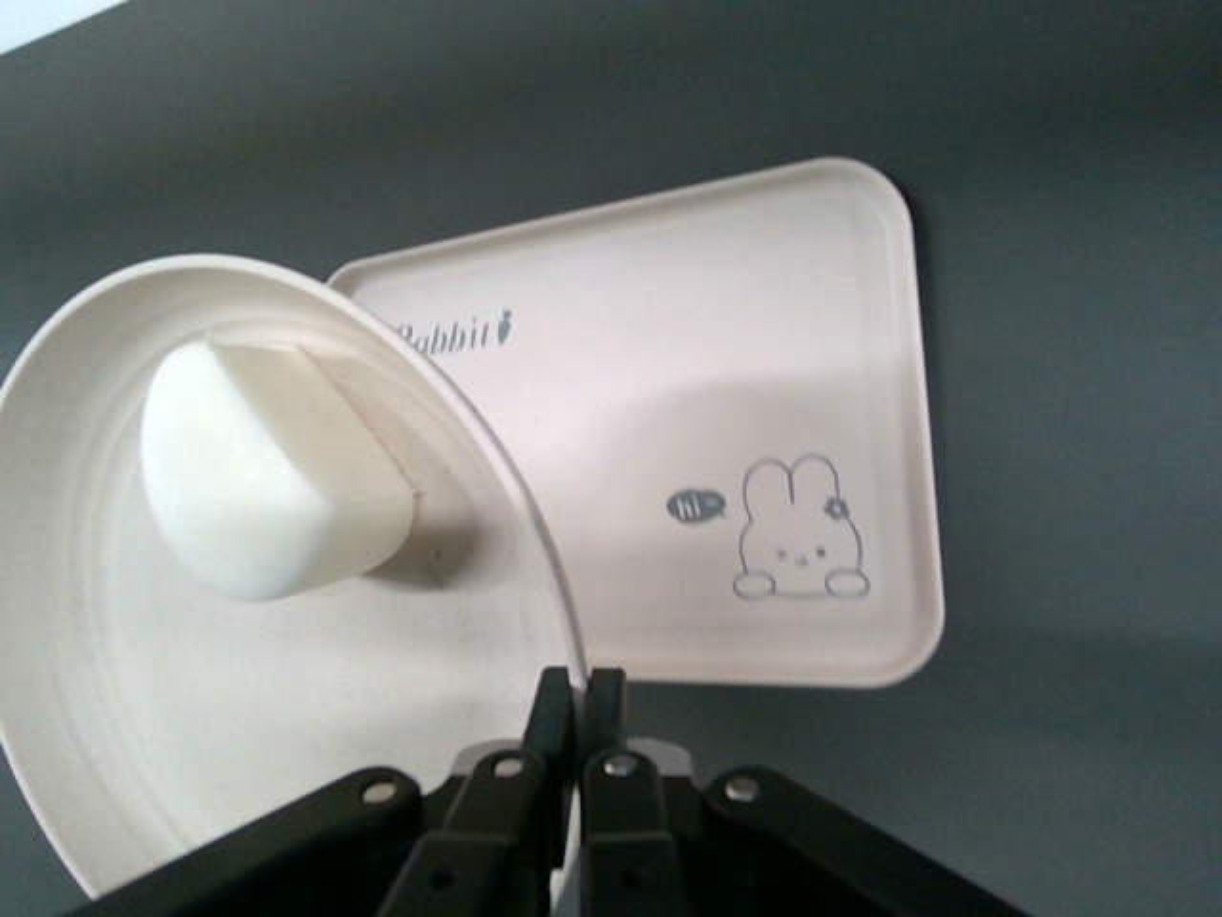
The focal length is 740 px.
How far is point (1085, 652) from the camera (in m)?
0.288
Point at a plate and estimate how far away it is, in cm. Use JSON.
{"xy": [251, 631], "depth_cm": 21.9}
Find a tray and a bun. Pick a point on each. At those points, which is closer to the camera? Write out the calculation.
Tray: pixel (764, 440), depth ≈ 32.2 cm
Bun: pixel (270, 488), depth ≈ 16.5 cm
Comparison: 16.5 < 32.2
Closer to the camera: bun
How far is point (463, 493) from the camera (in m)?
0.188
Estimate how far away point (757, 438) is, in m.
0.323
